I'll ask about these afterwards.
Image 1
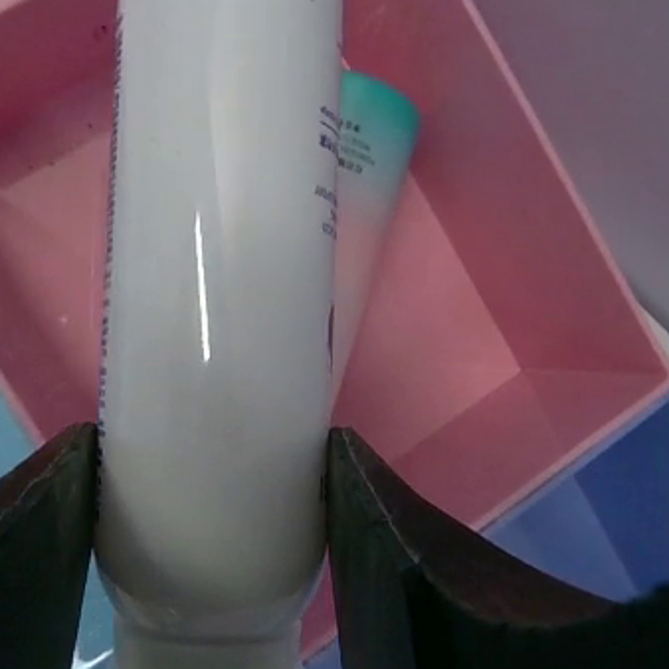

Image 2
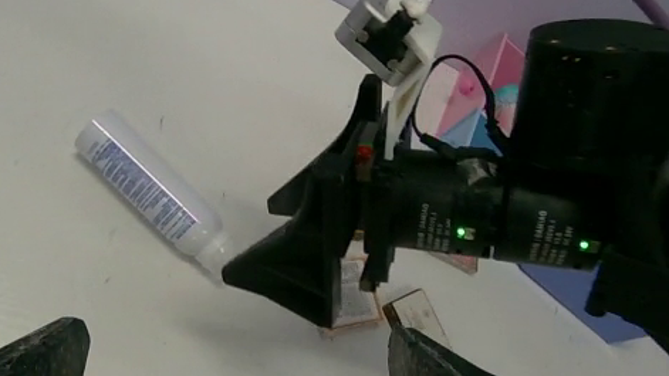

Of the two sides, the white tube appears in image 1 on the left.
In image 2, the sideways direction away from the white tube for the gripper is right.
